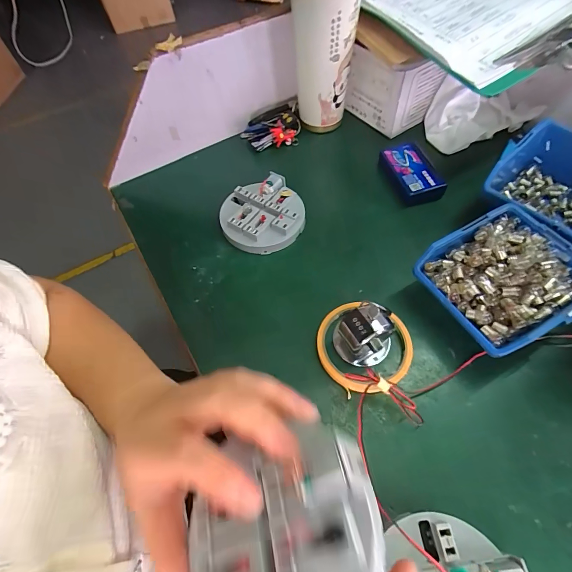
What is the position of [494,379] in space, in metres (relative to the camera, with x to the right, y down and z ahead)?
(0.191, 0.085, 0.299)

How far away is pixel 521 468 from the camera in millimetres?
264

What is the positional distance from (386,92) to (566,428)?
0.436 m

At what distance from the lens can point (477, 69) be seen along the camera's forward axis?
1.157ft

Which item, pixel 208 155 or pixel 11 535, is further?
pixel 208 155

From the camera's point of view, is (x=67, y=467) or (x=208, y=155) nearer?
(x=67, y=467)

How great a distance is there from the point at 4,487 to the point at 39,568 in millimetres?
51

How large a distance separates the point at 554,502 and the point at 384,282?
226 millimetres

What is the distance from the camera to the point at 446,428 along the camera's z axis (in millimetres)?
283

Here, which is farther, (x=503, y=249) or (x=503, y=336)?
(x=503, y=249)

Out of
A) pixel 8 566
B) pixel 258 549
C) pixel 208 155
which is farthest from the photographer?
pixel 208 155

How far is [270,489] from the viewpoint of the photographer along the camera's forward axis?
0.538 feet

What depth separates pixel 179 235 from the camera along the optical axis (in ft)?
1.402

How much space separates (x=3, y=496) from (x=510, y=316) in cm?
37.5

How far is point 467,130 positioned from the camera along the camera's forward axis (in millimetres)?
446

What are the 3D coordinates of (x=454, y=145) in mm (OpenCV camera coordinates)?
(235, -196, 456)

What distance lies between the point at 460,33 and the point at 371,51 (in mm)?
111

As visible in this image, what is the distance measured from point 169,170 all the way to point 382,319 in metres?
0.383

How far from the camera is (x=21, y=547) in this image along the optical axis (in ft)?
0.607

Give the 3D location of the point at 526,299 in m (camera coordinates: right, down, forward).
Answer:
(0.204, 0.011, 0.278)

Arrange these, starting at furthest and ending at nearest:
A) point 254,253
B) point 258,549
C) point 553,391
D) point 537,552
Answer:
point 254,253
point 553,391
point 537,552
point 258,549

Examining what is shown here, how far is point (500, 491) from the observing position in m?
0.256

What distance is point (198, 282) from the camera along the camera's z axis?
37.5 cm
